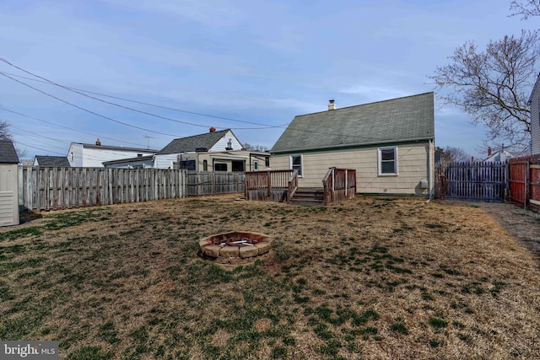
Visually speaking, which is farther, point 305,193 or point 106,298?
point 305,193

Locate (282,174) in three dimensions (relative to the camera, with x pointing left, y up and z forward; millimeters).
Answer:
(-611, 295, 12914)

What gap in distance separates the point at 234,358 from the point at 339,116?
16604 mm

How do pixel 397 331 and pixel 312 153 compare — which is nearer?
pixel 397 331

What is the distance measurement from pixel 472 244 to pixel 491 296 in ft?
8.13

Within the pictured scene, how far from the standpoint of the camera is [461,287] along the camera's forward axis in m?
3.43

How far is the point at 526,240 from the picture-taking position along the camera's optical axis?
5367mm

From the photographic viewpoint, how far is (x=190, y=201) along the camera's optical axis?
13703mm

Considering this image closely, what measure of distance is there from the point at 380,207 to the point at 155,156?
23.1 meters

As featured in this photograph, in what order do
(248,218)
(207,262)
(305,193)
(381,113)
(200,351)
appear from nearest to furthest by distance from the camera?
(200,351), (207,262), (248,218), (305,193), (381,113)

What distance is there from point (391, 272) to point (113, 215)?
31.0 ft

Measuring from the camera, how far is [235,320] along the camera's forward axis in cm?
285

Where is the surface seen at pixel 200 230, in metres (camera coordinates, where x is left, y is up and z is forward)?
(1.87, -1.36, 6.95)

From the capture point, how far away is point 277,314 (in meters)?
2.95

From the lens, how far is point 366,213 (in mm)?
8711

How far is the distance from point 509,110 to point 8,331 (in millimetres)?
27169

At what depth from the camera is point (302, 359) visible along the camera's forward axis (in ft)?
7.35

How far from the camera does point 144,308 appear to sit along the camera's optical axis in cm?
319

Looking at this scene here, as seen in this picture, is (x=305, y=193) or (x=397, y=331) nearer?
(x=397, y=331)

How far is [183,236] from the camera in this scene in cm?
638

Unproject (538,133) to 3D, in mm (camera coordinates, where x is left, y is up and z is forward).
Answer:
(-15626, 2698, 15031)

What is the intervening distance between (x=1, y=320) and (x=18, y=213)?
690cm

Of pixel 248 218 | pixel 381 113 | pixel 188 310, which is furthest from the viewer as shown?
pixel 381 113
